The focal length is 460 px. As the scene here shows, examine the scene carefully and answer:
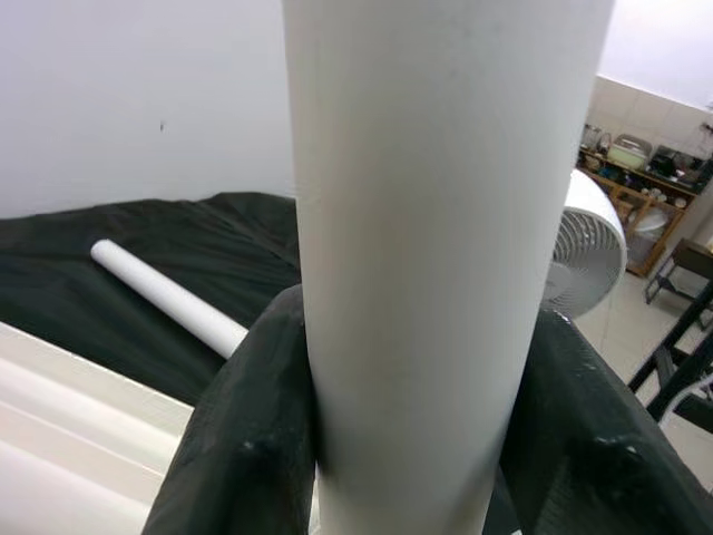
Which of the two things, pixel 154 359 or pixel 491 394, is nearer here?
pixel 491 394

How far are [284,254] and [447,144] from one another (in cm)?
63.6

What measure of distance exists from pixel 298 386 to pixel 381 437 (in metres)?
0.014

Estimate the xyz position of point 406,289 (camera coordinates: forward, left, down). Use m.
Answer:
(0.053, -0.005, 0.002)

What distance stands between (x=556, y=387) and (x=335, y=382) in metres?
0.030

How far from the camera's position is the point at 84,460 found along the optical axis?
303 millimetres

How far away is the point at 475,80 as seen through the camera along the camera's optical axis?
0.165 feet

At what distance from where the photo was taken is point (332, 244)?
0.056 meters

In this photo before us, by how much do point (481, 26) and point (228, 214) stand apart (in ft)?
2.167

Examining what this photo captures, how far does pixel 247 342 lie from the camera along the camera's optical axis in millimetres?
68

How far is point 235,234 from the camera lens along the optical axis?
0.663m

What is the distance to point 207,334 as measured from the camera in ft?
1.444

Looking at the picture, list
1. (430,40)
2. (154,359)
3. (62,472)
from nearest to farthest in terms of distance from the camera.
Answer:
(430,40) < (62,472) < (154,359)

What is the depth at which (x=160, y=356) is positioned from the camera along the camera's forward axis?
422 millimetres

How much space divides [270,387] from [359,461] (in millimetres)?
19

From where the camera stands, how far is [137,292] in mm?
497

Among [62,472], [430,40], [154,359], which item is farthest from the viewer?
[154,359]

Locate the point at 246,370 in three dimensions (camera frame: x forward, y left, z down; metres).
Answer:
(0.062, 0.016, 0.014)

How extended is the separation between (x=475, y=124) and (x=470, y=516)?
0.063 metres

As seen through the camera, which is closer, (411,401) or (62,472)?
(411,401)

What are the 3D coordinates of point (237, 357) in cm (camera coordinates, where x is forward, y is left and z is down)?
(6.6, 1.8, 1.3)

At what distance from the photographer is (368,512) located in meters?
0.072

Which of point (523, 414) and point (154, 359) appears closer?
point (523, 414)
